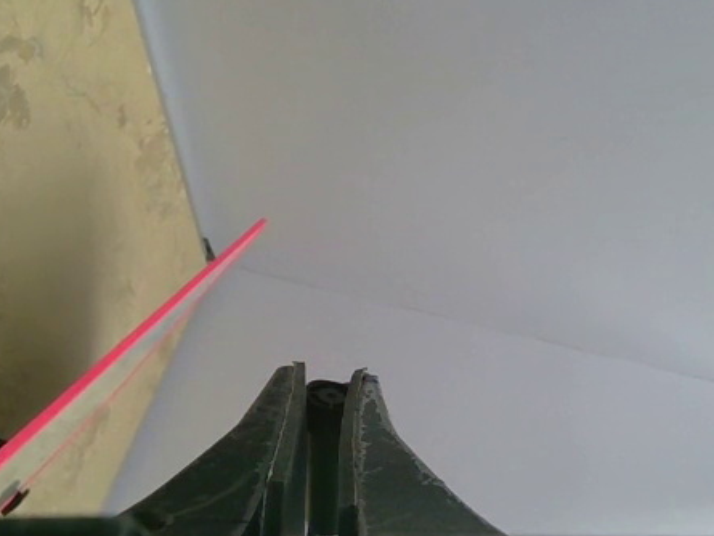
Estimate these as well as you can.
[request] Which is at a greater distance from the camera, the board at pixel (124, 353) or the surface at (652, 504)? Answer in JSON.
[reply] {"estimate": "surface at (652, 504)"}
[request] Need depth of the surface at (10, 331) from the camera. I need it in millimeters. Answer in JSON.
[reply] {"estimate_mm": 604}
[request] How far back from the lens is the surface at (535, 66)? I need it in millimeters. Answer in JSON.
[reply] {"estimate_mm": 636}
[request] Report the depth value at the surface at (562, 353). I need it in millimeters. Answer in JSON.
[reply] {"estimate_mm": 1025}
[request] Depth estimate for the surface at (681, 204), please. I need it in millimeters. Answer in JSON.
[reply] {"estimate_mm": 725}
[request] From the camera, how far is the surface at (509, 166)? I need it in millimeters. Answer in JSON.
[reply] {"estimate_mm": 753}
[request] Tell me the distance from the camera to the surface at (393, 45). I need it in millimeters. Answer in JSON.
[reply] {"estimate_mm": 664}
